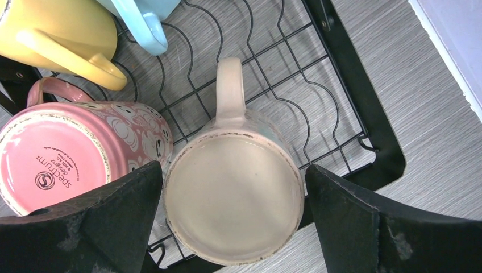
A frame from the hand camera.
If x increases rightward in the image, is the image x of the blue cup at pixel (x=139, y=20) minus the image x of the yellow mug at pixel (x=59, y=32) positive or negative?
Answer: Positive
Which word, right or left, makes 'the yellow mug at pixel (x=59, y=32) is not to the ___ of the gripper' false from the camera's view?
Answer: Left
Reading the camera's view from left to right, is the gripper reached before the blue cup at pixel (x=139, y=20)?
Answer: No
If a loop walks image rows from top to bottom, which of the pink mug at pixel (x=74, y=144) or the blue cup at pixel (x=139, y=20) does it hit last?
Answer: The pink mug
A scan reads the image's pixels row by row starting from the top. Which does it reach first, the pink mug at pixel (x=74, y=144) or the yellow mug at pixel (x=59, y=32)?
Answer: The yellow mug
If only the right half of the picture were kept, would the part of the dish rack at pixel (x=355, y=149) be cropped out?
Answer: No
